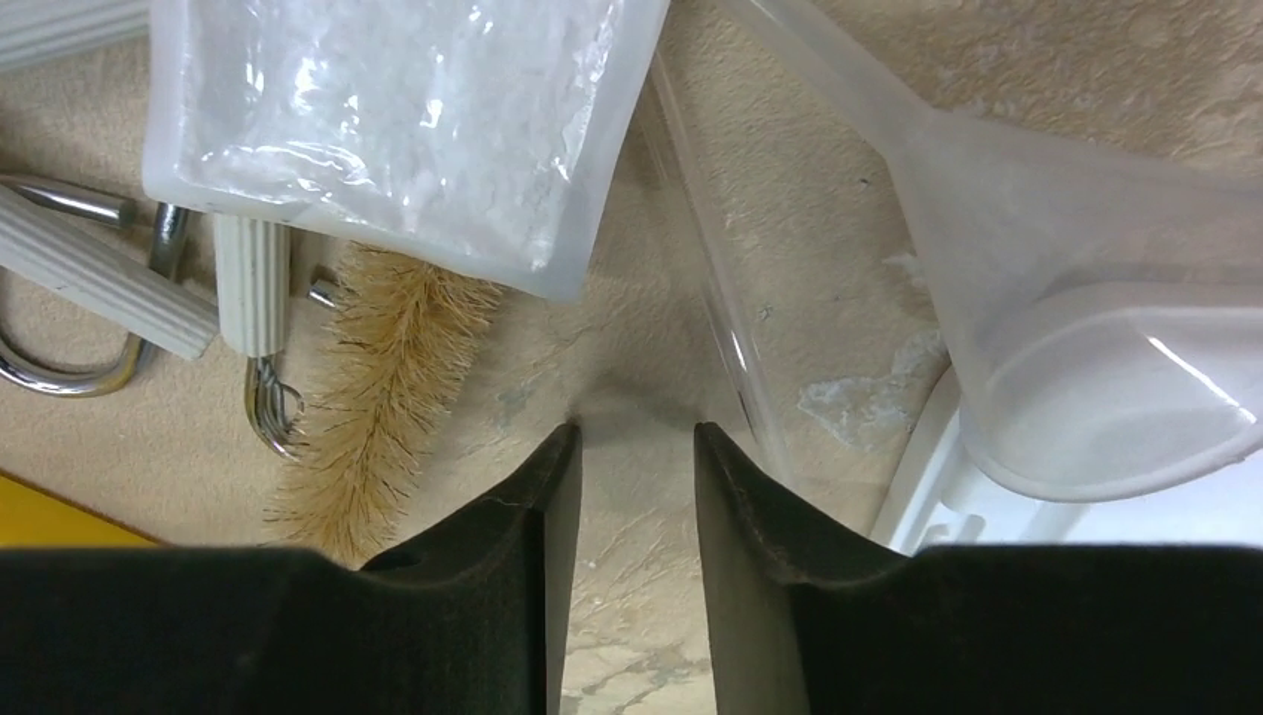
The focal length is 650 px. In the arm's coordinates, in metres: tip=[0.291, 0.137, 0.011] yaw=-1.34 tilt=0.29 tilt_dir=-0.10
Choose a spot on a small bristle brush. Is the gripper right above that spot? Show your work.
Small bristle brush: pixel (414, 312)
Spot straight below the gripper: (635, 428)
Error right in the image ≈ -0.040 m
Error up in the image ≈ 0.041 m
Image right, in the arm's axes = (cos(yaw), sin(yaw)) = (cos(-1.34), sin(-1.34)) = (0.229, -0.973)
Image up, in the arm's axes = (-sin(yaw), cos(yaw)) = (0.973, 0.229)
Move = error right × image right + error up × image up = -0.040 × (0.229, -0.973) + 0.041 × (0.973, 0.229) = (0.031, 0.048) m
Goal = tip + move = (0.291, 0.137) + (0.031, 0.048) = (0.322, 0.185) m
Distance to move = √(0.031² + 0.048²) = 0.057 m
Lined up (within 0.02 m)? 0.057 ≥ 0.02, so no
